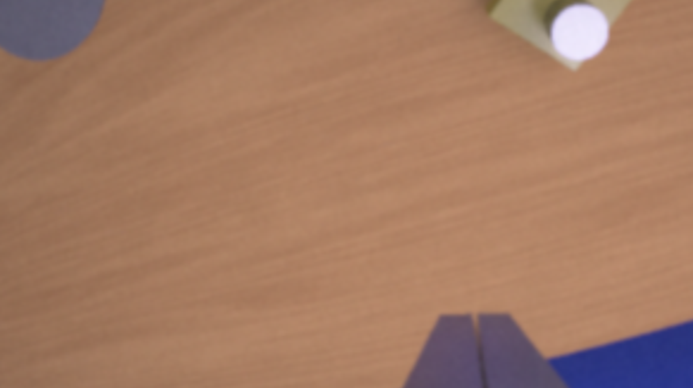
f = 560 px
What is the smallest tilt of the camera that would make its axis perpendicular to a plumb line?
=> 54 deg
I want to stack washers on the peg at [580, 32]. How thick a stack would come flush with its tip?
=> 0.017 meters
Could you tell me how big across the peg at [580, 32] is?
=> 0.026 meters
